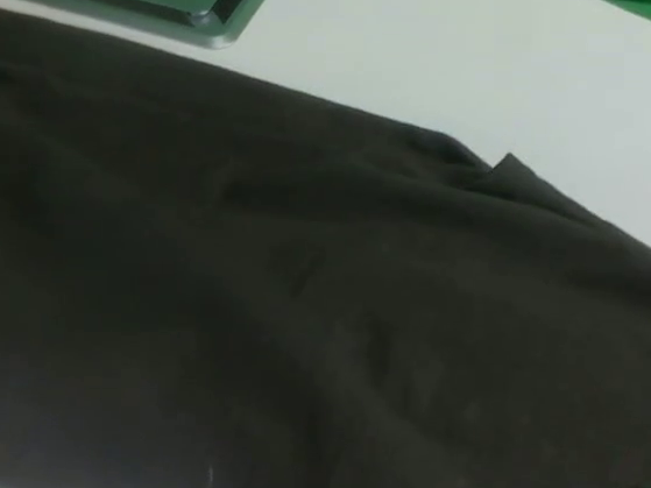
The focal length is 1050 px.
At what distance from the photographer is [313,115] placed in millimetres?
530

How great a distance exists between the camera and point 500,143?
516 millimetres

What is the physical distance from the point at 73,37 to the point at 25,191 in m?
0.11

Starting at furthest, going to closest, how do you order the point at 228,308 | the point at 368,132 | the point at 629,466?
the point at 368,132 > the point at 228,308 > the point at 629,466

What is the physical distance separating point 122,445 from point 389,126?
0.687 ft

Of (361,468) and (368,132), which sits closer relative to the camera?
(361,468)

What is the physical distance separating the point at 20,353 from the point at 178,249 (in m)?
0.08

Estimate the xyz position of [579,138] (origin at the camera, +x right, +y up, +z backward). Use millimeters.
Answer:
(125, 52, -517)

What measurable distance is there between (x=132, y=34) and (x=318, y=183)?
0.15 metres

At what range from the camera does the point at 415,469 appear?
396 millimetres

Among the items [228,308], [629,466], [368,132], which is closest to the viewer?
[629,466]

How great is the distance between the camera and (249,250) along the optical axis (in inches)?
18.56

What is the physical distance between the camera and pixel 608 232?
47.4 centimetres

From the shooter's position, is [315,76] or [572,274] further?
[315,76]

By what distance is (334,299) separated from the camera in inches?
17.83

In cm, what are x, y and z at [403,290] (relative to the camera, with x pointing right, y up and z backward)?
(3.4, -2.0, -45.5)

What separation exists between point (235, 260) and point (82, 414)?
9.6cm

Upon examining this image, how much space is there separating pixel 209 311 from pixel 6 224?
10.5cm

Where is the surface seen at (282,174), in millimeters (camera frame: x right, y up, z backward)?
(-20, 33, -503)

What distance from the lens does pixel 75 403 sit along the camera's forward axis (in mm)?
419

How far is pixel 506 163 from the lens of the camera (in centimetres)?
50.3

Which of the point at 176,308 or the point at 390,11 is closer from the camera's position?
the point at 176,308

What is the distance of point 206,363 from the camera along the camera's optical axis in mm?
430
